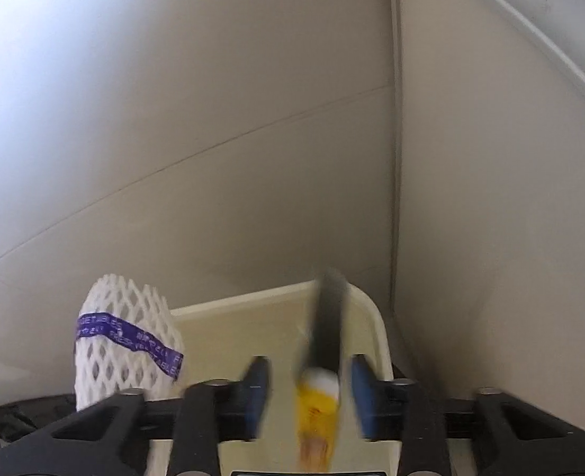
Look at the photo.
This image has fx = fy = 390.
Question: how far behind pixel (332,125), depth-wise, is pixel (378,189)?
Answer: 2 inches

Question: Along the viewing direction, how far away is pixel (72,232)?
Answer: 9 inches

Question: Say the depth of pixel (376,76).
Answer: 8 inches

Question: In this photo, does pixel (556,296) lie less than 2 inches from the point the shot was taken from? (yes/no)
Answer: no

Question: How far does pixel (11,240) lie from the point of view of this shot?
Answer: 9 inches

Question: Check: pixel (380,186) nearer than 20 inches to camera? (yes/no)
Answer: yes

